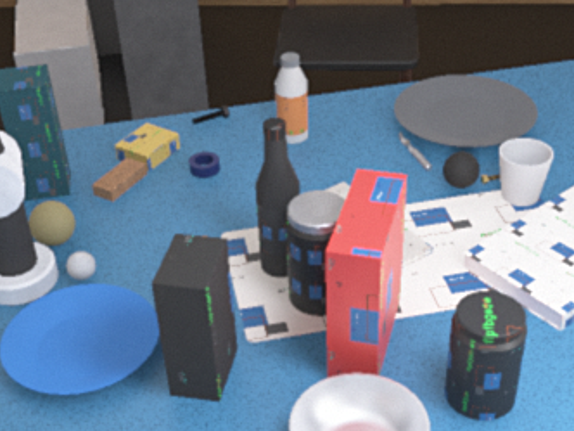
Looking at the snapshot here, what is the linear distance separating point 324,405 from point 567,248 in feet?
1.436

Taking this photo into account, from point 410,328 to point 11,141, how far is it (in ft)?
1.900

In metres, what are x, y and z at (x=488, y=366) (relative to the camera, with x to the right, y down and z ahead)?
(0.222, 0.166, 1.032)

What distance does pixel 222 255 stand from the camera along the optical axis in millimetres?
1078

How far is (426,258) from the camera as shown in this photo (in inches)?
52.59

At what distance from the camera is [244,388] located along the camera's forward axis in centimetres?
114.7

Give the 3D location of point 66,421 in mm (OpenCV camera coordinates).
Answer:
(-265, 247, 1113)

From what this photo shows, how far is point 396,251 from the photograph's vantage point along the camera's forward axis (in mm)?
1156

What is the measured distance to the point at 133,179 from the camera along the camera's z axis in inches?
59.40

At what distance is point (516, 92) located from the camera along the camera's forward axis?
166.7 cm

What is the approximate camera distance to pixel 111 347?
1208 millimetres

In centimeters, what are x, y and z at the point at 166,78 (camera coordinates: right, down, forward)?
(-37.3, -42.3, 293.1)

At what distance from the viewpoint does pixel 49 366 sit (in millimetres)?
1184

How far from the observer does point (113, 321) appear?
1248 millimetres
